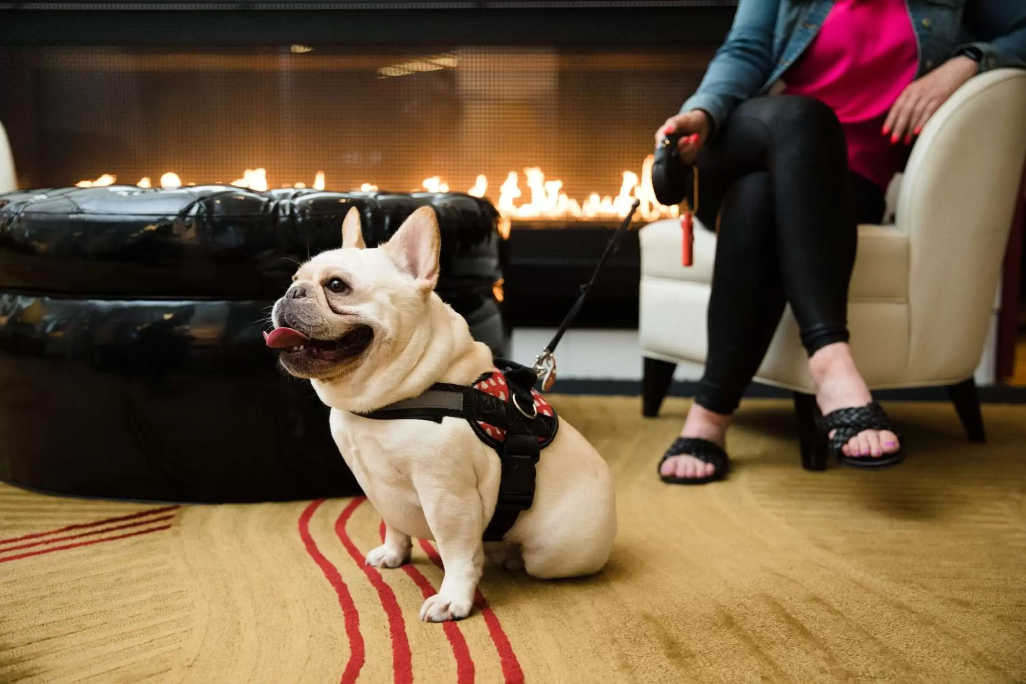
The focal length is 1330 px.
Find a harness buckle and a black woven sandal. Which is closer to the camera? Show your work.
Harness buckle: pixel (518, 472), depth ≈ 144.0 cm
Black woven sandal: pixel (855, 426), depth ≈ 169.1 cm
Depths: 144.0 < 169.1
Answer: harness buckle
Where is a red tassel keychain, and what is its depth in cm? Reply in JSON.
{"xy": [688, 226], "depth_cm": 199.5}
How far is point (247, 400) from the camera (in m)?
1.748
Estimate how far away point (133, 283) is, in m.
1.751
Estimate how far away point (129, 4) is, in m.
2.989
